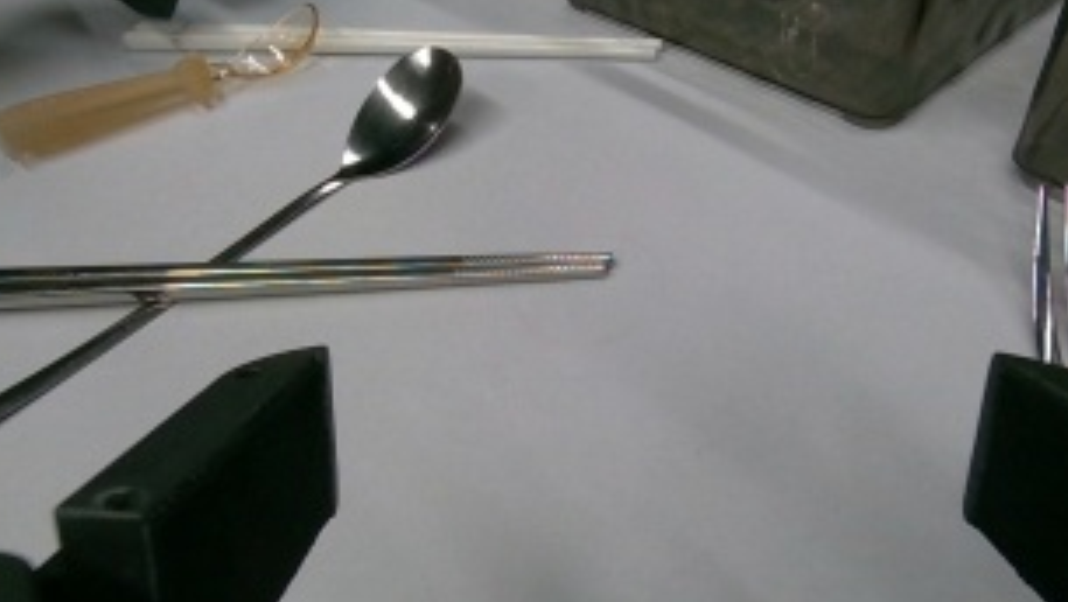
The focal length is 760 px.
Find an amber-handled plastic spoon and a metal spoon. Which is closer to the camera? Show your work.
Amber-handled plastic spoon: at (57, 124), depth ≈ 28.6 cm
Metal spoon: at (400, 120), depth ≈ 24.3 cm
Depths: 24.3 < 28.6
Answer: metal spoon
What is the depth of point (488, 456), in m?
0.168
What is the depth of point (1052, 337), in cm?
16.3
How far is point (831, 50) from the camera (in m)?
0.213
